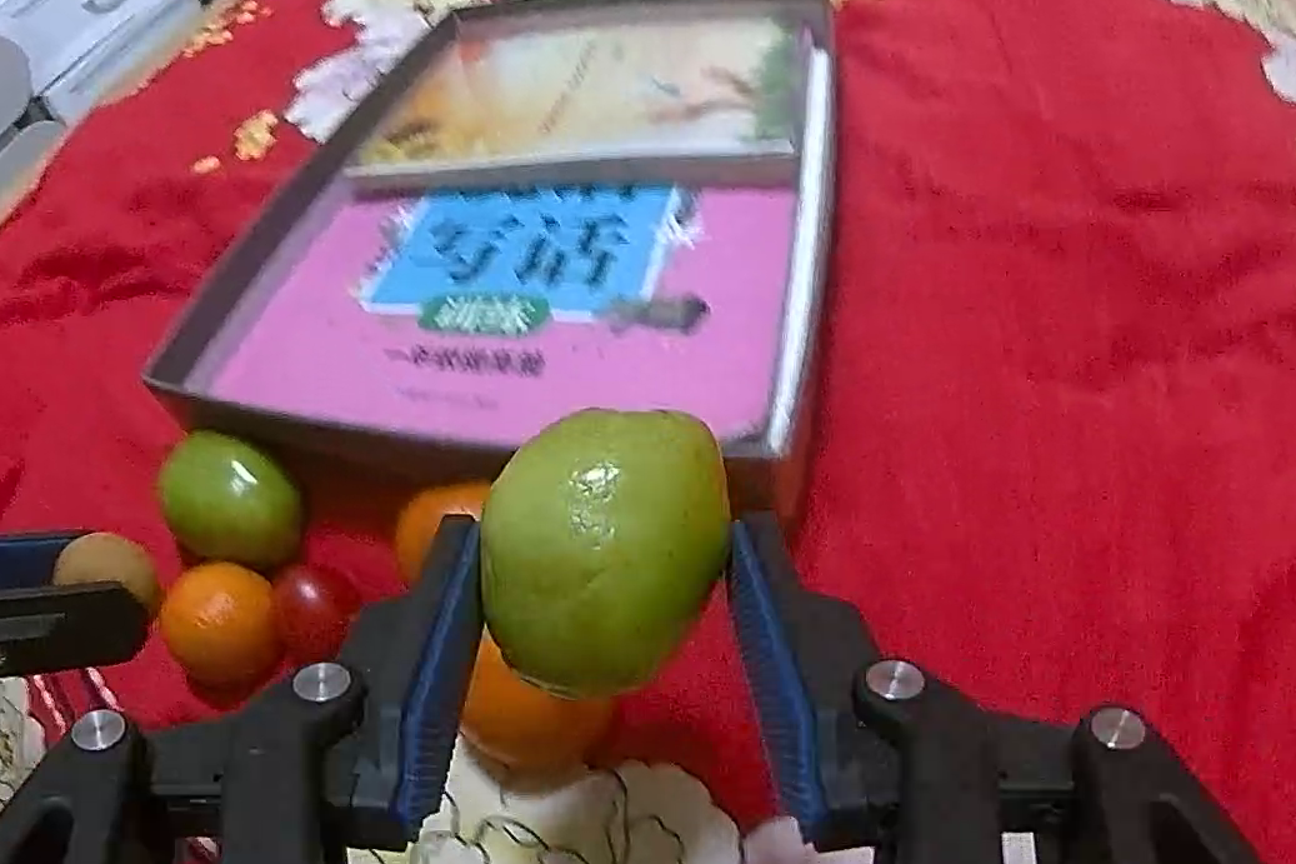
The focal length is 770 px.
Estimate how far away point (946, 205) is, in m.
0.26
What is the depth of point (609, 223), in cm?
29.3
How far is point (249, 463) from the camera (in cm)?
22.0
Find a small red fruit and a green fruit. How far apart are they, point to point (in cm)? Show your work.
Small red fruit: pixel (318, 604), depth: about 19.3 cm
Green fruit: pixel (609, 513), depth: about 10.5 cm
Gap in the image plane: about 9.6 cm
Depth gap = 19.3 - 10.5 = 8.8 cm
Distance = sqrt(gap in the image plane^2 + depth gap^2) = sqrt(9.6^2 + 8.8^2) = 13.0 cm
